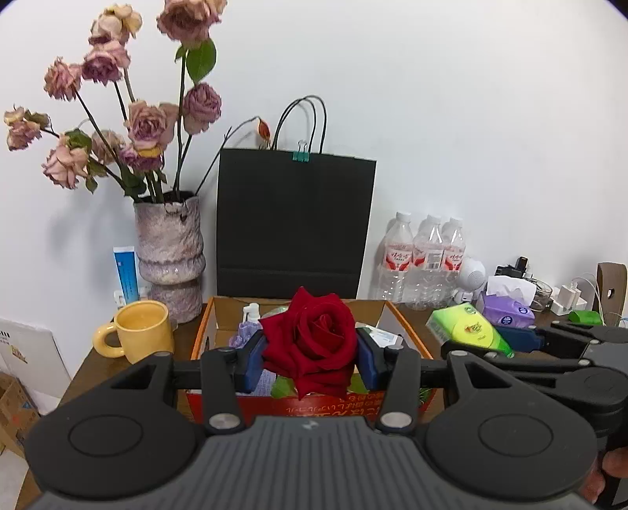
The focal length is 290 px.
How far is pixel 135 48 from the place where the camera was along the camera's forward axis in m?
0.397

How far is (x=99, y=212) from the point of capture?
519mm

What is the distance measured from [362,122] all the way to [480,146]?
0.305m

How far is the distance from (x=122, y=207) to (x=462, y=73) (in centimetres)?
81.7

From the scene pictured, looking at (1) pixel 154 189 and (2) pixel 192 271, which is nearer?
(1) pixel 154 189

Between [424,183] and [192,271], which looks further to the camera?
[424,183]

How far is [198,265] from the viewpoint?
0.510 metres

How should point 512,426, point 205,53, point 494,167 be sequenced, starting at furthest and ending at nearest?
point 494,167, point 205,53, point 512,426

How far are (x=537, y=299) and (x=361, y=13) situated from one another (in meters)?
0.791

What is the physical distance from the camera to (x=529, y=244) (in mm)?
703

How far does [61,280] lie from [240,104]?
0.624 meters

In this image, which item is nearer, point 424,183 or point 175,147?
point 175,147

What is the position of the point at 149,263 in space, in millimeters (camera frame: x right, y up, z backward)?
(-282, 1, -457)

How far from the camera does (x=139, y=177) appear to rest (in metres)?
0.406

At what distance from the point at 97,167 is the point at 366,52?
0.534m

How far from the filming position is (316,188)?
1.500 ft

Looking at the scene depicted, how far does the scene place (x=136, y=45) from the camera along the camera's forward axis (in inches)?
15.50

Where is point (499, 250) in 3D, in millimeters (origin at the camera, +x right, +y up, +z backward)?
(521, 37, -693)

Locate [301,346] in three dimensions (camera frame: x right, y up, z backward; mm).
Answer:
(-5, -38, -131)

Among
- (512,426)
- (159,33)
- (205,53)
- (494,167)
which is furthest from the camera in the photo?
(494,167)

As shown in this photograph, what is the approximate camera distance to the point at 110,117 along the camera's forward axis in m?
0.442

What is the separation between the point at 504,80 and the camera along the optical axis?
0.512 m

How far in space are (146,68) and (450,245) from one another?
76.0 cm
